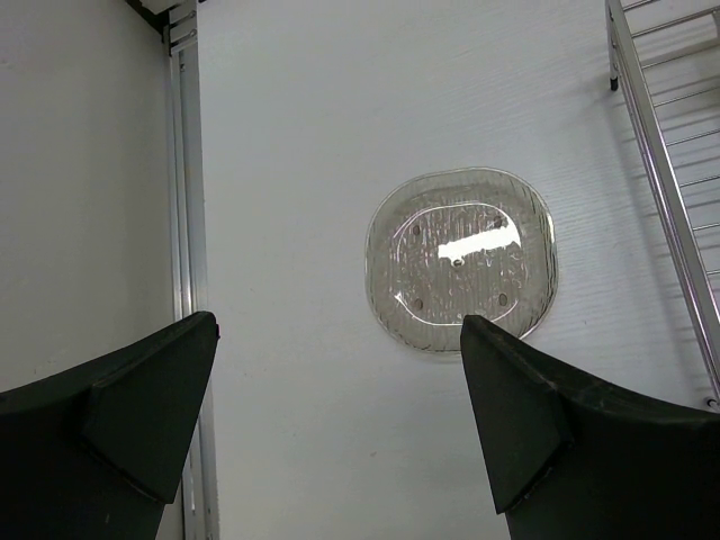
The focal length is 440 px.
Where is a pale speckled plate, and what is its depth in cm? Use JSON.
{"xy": [461, 241], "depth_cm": 35.2}
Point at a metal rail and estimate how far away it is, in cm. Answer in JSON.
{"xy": [626, 66], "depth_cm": 24.4}
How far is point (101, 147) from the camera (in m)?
0.465
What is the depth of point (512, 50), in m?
0.370
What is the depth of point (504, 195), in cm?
34.3
